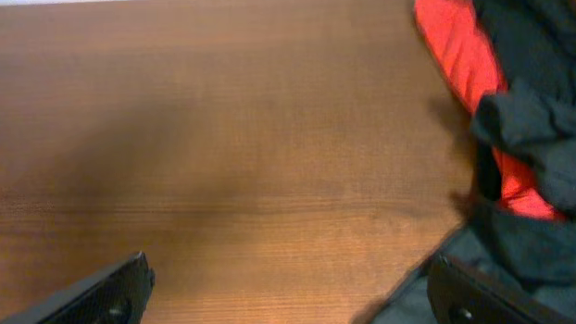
Query: What is the true 3D distance from point 65,146 to point 143,208? Roughly is fine.
Result: approx. 13 centimetres
Query: How much distance separates the camera from point 268,114? Roughly is fine.
Result: approx. 36 centimetres
Query: Depth reading at point 197,235? Roughly is fine.
Result: approx. 29 centimetres
Query: Point 42,262 closer than point 153,142?
Result: yes
